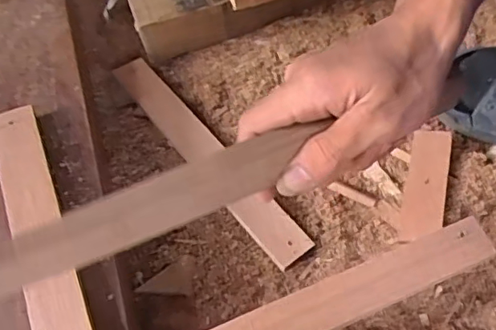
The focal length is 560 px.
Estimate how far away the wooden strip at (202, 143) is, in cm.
54.7
